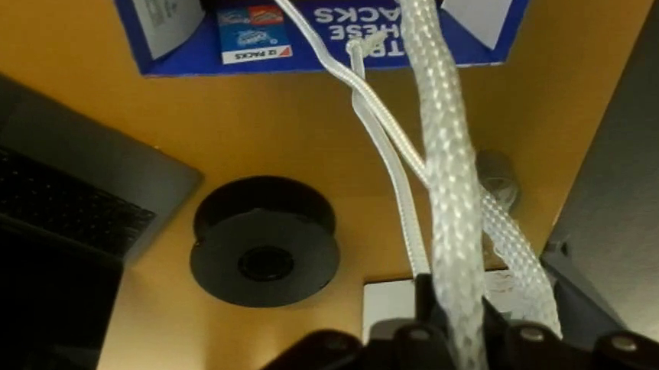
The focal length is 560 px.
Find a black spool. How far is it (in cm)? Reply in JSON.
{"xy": [266, 249], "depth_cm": 73.0}
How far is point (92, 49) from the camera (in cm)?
57.6
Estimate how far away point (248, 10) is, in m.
0.405
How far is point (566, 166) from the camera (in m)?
0.767
